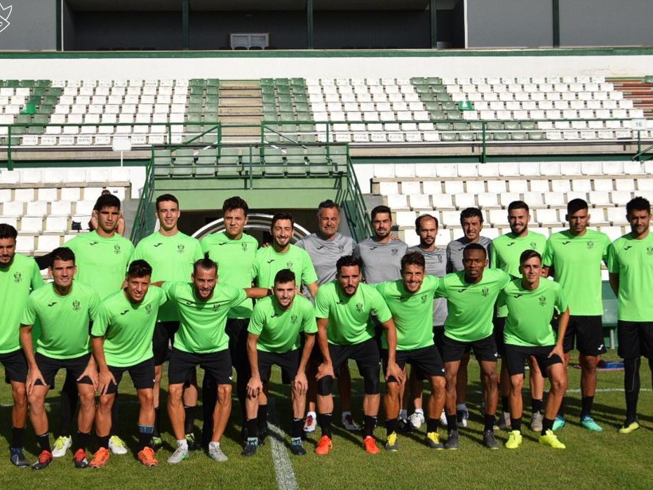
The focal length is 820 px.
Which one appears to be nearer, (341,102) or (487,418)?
(487,418)

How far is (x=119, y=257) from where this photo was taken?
7.03 meters

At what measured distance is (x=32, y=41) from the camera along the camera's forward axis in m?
27.0

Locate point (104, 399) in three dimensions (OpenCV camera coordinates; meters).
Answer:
(-1.69, 1.18, 6.38)

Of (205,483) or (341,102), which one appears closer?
(205,483)

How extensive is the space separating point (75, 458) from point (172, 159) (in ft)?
29.2

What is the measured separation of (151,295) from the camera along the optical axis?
6.46 metres

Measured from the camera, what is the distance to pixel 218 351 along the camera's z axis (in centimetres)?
667

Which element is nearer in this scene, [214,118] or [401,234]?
[401,234]

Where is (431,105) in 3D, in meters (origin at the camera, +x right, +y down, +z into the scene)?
(2.85, -3.77, 22.19)

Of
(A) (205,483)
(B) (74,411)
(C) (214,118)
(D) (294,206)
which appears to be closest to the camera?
(A) (205,483)

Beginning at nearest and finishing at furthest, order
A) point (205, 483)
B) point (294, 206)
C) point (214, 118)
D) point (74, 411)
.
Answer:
1. point (205, 483)
2. point (74, 411)
3. point (294, 206)
4. point (214, 118)

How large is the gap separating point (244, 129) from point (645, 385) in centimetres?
1425

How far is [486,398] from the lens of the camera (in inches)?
267

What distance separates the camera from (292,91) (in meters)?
23.5

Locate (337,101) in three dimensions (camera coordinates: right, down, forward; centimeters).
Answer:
(31, -390, 2240)

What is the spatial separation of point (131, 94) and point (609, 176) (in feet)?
42.8

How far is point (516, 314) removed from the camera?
689 centimetres

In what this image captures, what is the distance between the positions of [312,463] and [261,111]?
1680cm

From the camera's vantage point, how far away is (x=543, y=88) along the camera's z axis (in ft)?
77.1

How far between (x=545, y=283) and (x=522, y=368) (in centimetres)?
74

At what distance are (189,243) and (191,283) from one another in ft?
2.01

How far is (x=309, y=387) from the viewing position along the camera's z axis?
7365mm
